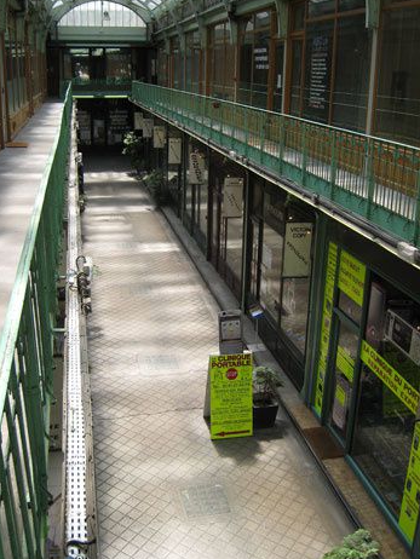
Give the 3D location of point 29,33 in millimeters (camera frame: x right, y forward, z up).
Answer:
(-7857, 27387, 10732)

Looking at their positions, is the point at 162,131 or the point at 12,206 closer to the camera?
the point at 12,206

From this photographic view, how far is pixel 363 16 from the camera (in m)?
10.9

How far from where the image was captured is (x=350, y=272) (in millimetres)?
9682

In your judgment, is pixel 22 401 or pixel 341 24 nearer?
pixel 22 401

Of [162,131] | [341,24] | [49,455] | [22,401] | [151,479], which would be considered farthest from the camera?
[162,131]

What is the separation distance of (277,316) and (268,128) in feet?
13.3

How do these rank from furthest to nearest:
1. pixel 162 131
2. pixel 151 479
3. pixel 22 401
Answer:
pixel 162 131, pixel 151 479, pixel 22 401

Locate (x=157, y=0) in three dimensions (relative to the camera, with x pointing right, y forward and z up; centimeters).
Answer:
(-286, 3471, 1534)

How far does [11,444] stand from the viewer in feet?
6.58

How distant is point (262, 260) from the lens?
1440 cm

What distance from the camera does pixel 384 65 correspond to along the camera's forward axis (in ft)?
33.9

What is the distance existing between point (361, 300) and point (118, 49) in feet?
124

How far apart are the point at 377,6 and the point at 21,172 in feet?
22.1

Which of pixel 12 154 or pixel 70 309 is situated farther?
pixel 12 154

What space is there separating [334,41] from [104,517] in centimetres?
938

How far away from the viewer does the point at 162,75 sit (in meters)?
38.9

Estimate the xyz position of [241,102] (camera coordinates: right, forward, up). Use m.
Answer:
(0.96, 19.38, 5.39)

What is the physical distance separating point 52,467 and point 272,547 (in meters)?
6.24

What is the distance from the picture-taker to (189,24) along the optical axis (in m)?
28.9

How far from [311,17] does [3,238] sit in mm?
9331

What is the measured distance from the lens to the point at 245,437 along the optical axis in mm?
11107

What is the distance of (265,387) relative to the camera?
445 inches
